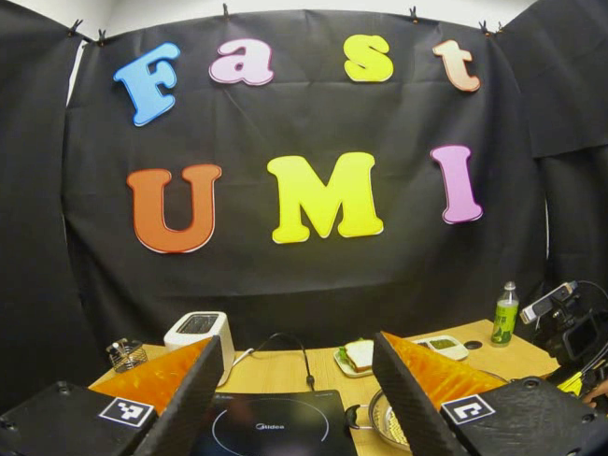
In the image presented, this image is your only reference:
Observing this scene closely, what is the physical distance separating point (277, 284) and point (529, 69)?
55.35 inches

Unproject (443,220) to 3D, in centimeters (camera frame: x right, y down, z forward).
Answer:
(44.2, -2.3, 87.6)

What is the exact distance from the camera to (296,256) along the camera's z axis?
858 mm

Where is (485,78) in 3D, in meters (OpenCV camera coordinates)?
(0.767, -0.693, 0.932)

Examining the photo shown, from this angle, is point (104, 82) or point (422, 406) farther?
point (104, 82)

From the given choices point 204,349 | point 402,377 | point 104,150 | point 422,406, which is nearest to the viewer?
point 422,406

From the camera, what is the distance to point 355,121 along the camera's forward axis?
0.904 m

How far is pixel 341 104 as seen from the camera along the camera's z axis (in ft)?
2.945

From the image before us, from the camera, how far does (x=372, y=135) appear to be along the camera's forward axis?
908 mm

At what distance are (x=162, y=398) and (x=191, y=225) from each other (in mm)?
802

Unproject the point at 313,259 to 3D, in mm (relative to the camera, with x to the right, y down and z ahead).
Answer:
(27, 104, 862)

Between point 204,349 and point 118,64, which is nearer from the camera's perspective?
point 204,349

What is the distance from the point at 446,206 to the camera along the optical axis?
0.877 m

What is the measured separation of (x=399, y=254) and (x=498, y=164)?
541 millimetres

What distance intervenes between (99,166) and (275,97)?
638 millimetres

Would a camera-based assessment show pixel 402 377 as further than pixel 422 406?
Yes

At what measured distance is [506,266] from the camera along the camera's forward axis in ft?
2.858

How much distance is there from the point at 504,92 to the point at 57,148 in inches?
68.20

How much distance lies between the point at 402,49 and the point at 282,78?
512 millimetres

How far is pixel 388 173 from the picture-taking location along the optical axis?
0.896m

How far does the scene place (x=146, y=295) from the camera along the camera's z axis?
800 millimetres

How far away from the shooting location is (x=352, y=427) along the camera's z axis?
0.384 meters

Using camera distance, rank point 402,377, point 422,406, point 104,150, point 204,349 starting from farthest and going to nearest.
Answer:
point 104,150 → point 204,349 → point 402,377 → point 422,406
